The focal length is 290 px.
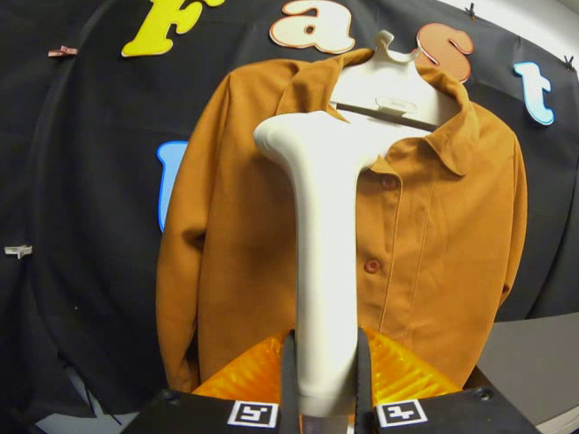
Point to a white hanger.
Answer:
(391, 89)

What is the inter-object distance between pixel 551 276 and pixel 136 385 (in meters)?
1.65

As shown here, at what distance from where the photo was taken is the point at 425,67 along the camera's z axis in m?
0.32

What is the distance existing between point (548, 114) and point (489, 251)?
2.880 ft

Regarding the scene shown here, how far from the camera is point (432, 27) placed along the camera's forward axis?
635 millimetres

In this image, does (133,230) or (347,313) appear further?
(133,230)

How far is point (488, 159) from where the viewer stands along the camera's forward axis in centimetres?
28.7

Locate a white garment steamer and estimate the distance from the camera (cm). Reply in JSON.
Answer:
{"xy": [323, 248], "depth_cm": 12.7}

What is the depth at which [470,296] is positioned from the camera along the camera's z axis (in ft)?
0.94

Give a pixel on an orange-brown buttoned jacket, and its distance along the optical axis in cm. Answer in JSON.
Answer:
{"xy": [437, 231], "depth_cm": 28.8}

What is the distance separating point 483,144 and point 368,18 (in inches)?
26.94

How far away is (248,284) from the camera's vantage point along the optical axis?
29.5 centimetres

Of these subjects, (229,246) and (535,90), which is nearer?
(229,246)

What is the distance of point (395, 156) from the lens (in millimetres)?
284

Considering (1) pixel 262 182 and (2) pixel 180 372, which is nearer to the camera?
(1) pixel 262 182

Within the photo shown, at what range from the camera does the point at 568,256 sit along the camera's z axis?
0.70 metres

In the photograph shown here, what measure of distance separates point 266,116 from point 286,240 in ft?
0.49

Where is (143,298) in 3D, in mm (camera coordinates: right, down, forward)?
(-418, 263, 714)

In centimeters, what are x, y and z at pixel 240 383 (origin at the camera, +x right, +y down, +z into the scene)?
(-2.0, 6.9, 8.8)

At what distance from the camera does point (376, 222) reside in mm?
289
